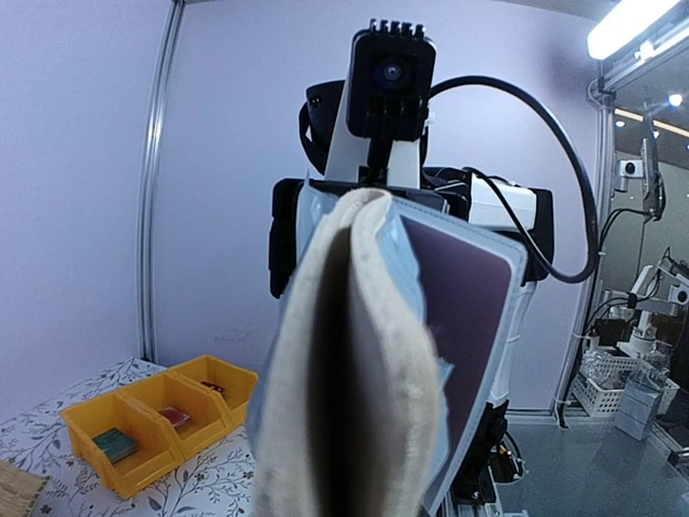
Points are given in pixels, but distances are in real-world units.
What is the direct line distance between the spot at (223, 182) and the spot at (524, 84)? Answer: Straight line: 27.2 in.
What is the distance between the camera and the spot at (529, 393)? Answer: About 28.1 in from the camera.
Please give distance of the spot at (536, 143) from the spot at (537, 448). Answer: It comes to 24.0 in.
